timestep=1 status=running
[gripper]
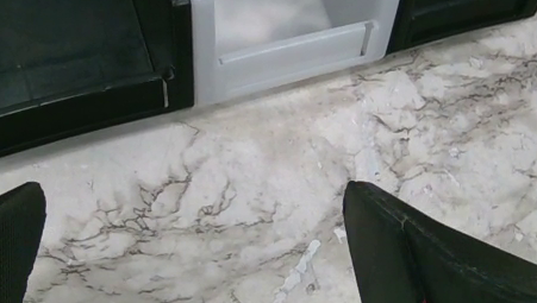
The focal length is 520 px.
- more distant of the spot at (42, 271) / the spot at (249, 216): the spot at (249, 216)
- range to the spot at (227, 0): 32 centimeters
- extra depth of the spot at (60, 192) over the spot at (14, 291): 15 centimeters
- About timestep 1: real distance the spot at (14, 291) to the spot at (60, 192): 16 centimeters
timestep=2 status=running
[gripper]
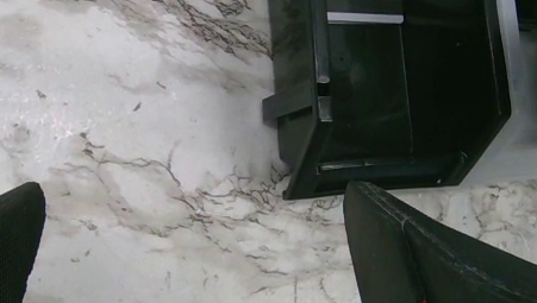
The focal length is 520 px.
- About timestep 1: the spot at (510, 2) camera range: 34 centimeters
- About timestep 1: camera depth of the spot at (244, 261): 30 centimeters
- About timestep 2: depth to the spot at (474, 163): 33 centimeters
